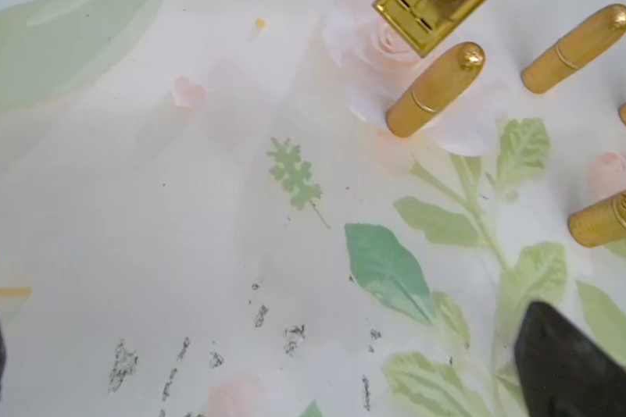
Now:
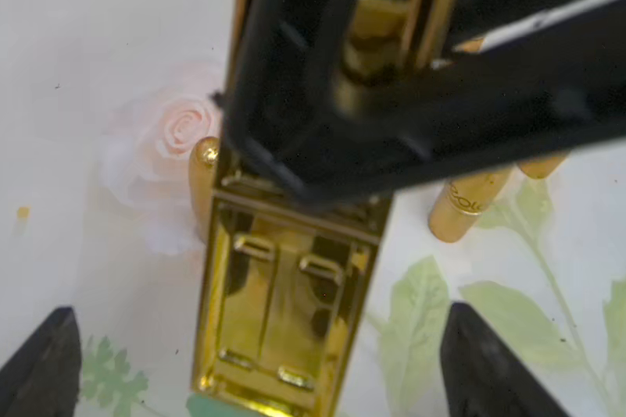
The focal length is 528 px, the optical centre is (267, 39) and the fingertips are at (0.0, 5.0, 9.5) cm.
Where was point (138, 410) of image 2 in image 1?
[309, 208]
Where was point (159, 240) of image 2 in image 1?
[355, 103]
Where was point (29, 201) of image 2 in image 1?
[266, 18]
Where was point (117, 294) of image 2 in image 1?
[313, 121]
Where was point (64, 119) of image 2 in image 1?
out of view
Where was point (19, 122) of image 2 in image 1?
out of view
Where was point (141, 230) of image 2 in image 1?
[343, 87]
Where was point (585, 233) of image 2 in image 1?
out of view
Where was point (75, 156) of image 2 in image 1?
[307, 6]
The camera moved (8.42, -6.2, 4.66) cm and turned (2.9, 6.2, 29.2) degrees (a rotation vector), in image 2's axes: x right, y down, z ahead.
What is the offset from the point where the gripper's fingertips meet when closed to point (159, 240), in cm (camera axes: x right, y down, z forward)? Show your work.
Same point in image 1: (355, 103)
Lens distortion: small
Corrected for the turn = (355, 103) rotated by (-2.9, -6.2, -29.2) degrees = (326, 91)
Disparity in x = 326 - 159 = 167 px
Pixels from centre = 326 - 267 = 59 px
Depth = (focal length · move right - pixels from centre · move ahead) / disparity = (528 · 8.42 - 59 · 4.66) / 167 = (4445.76 - 274.94) / 167 = 4170.82 / 167 = 25.0 cm
Right of the camera ≈ -5.1 cm
Down from the camera ≈ 9.0 cm
From the fingertips = (right, down, depth) - fingertips = (-5.1, 9.0, 25.0) - (0.0, 5.0, 9.5) = (-5.1, 4.0, 15.5) cm
Would closing now pinch that exact spot? no
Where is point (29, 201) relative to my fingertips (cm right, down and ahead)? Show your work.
Same point in image 1: (266, 18)
Lens distortion: small
Corrected for the turn = (266, 18) rotated by (-2.9, -6.2, -29.2) degrees = (208, 61)
Disparity in x = 208 - 29 = 179 px
Pixels from centre = 208 - 267 = -59 px
Depth = (focal length · move right - pixels from centre · move ahead) / disparity = (528 · 8.42 - (-59) · 4.66) / 179 = (4445.76 - (-274.94)) / 179 = 4720.7 / 179 = 26.4 cm
Right of the camera ≈ -11.9 cm
Down from the camera ≈ 7.6 cm
From the fingertips = (right, down, depth) - fingertips = (-11.9, 7.6, 26.4) - (0.0, 5.0, 9.5) = (-11.9, 2.6, 16.9) cm
Would closing now pinch that exact spot? no
